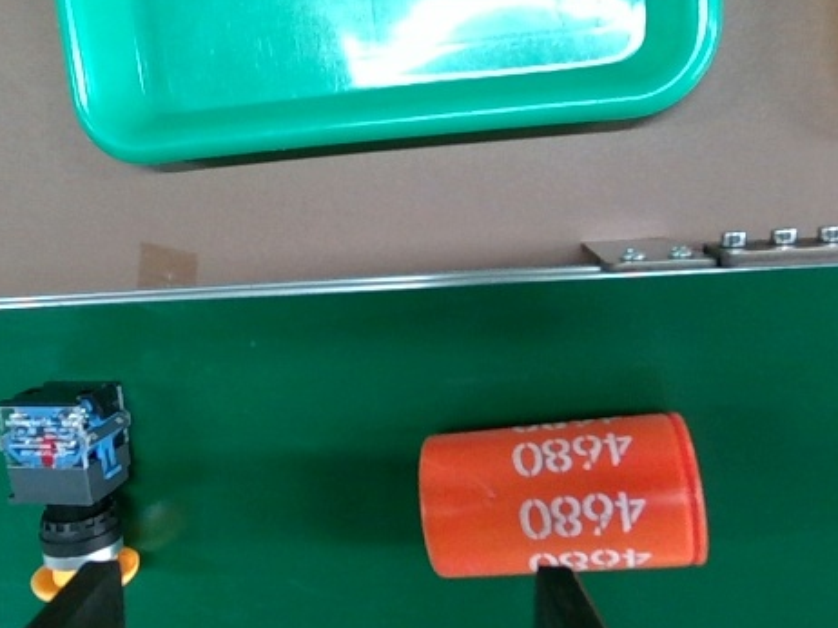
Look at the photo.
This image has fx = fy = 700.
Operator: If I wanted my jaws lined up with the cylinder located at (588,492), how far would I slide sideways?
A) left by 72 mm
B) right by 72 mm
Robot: B
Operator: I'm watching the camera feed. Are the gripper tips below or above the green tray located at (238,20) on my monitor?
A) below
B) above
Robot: A
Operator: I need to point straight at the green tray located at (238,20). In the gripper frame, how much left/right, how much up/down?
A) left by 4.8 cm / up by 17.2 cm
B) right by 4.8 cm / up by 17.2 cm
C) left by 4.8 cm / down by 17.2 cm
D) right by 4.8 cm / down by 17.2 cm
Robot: A
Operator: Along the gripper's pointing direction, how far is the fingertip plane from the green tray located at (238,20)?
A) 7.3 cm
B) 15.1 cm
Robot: B
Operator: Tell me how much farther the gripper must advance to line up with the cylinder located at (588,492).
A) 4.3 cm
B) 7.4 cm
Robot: A
